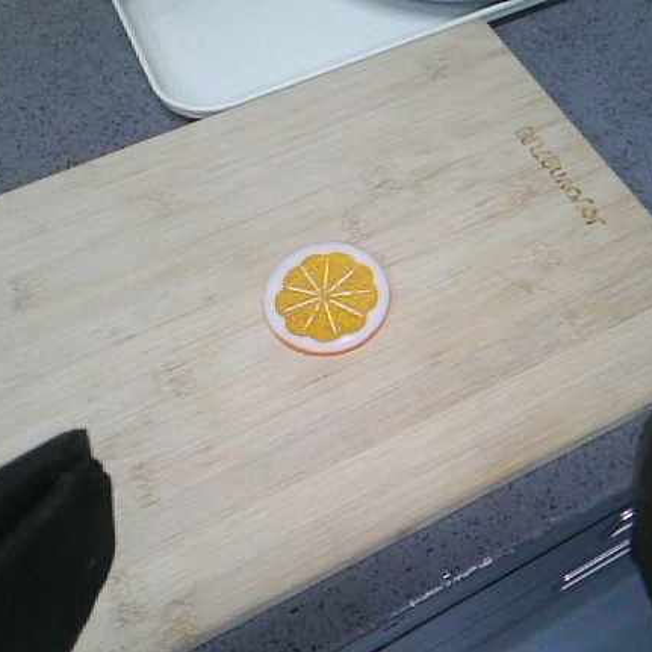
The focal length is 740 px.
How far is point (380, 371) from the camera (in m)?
0.319
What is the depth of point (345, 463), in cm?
30.0
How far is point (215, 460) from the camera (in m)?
0.301
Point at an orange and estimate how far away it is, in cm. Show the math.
Pixel: (327, 295)
Opposite edges: (265, 298), (388, 298)
Apparent size = 388 - 265 = 123 px
Physical size ≈ 5.5 cm
Depth = focal length * physical size / apparent size = 740 * 5.5 / 123 = 33.1 cm
